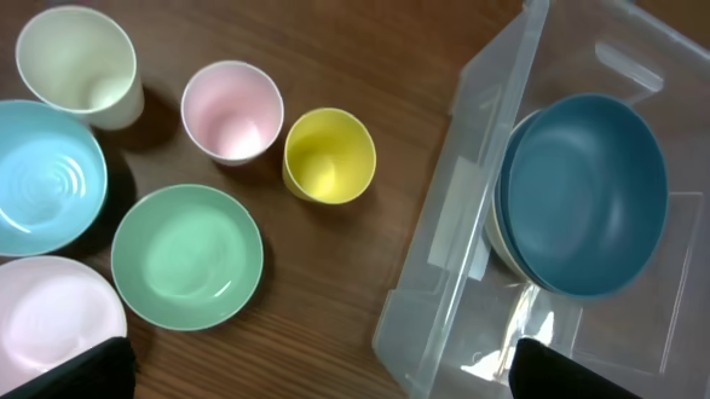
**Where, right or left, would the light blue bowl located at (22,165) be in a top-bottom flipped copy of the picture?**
left

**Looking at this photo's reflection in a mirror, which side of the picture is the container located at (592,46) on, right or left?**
left

